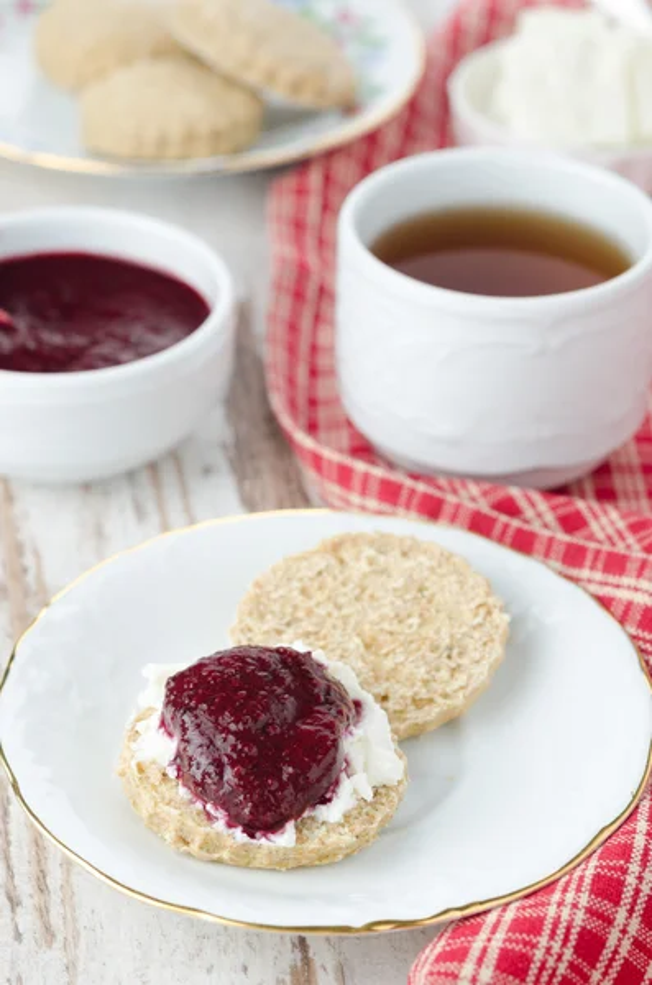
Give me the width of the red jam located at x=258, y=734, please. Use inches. Maybe 2 in.
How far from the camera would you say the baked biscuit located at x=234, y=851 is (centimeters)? It's about 46 cm away.
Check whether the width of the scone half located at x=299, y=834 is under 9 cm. yep
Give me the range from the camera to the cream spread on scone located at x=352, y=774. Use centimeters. Roughly 47 cm from the viewpoint.
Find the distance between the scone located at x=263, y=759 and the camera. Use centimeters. Somewhere near 46 cm.
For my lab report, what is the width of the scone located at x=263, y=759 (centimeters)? 7 cm
